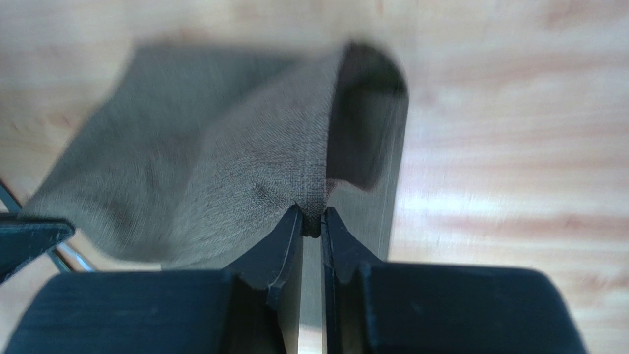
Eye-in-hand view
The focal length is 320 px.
At what distance from the camera does point x=443, y=143 appear? Reply in plain English. -> It's roughly 274 millimeters from the lens.
Please compute the straight-line distance between point x=443, y=309 and point x=439, y=96. Reply in plain English. -> Around 265 millimeters.
Need depth of point x=439, y=192 from the camera. Reply in plain English. -> Roughly 285 millimeters from the viewpoint.
Can you tell me whether point x=402, y=145 or point x=443, y=309 is closer to the camera? Reply in plain English. -> Point x=443, y=309 is closer to the camera.
Depth to point x=353, y=99, please. Reply in plain English. -> The depth is 253 millimeters.
Who is nearer to the camera, point x=439, y=96 or point x=230, y=205? Reply in plain English. -> Point x=230, y=205, it seems.
What's the spatial distance between point x=402, y=145 and point x=439, y=192? Reply in plain English. -> ~57 millimeters
